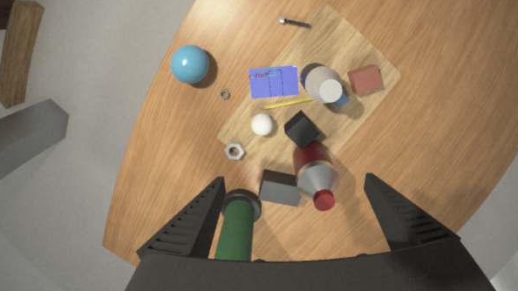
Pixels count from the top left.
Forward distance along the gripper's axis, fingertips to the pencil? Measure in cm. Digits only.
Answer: 29.4
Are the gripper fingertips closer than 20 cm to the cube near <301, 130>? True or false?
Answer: False
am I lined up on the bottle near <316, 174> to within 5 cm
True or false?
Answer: False
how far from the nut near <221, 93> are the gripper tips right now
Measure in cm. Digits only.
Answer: 31.3
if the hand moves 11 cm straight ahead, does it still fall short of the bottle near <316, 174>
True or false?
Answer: True
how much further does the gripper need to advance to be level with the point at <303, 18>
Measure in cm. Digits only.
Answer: 30.3
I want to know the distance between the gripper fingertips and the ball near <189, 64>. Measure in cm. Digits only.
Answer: 28.4
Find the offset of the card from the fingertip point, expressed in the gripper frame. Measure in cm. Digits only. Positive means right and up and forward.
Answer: -1.9, 2.0, 29.9
